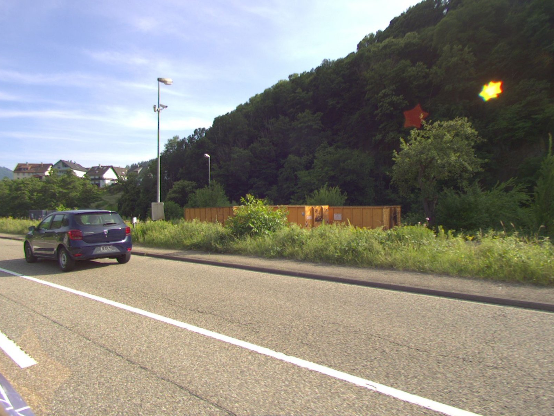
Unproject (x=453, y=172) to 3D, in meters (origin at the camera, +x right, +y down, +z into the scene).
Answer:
(12.60, -2.44, 24.98)

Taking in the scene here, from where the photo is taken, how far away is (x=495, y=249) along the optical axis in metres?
7.33

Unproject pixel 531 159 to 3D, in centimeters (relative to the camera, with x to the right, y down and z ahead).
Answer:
(4609, -858, 6379)

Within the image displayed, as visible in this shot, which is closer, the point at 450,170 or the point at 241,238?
the point at 241,238

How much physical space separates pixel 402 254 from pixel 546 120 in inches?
3181

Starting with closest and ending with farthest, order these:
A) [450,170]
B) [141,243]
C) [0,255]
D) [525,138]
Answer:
1. [141,243]
2. [0,255]
3. [450,170]
4. [525,138]

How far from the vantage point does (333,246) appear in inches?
347

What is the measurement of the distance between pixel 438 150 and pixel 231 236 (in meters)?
17.4

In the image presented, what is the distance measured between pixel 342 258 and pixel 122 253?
514 cm

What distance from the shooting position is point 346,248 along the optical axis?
8604mm

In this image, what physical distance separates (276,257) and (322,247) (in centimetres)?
131

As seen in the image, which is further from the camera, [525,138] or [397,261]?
[525,138]

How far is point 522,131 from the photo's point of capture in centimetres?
7128

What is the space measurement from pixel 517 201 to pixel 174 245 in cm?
2083

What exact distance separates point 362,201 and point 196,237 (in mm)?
69436

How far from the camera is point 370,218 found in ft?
72.9

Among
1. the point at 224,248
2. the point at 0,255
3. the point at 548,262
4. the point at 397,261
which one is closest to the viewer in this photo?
the point at 548,262

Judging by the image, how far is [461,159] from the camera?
22.6m

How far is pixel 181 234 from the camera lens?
1320 cm

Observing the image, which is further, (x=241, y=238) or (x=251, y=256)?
(x=241, y=238)

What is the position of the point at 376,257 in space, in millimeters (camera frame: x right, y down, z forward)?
(2278, 1098, 7989)

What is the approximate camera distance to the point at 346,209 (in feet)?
76.8

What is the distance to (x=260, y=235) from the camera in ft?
36.9
